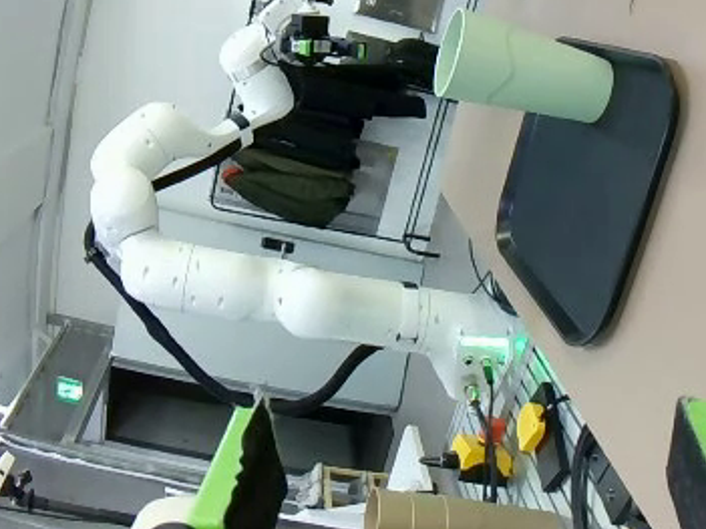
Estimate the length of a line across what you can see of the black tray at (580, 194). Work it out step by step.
Actual span ≈ 26.4 cm
Edge pixels: (541, 308), (625, 52)
Span in the image = √((625 - 541)² + (308 - 52)²) = 269 px
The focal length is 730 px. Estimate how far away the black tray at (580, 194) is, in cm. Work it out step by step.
Distance from the camera = focal length · actual span / span in the image = 730 · 26.4 / 269 = 71.6 cm
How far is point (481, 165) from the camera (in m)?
1.066
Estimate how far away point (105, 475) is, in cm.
349.5
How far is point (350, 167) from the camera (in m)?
4.407
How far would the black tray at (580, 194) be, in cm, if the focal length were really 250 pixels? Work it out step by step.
Distance from the camera = focal length · actual span / span in the image = 250 · 26.4 / 269 = 24.5 cm
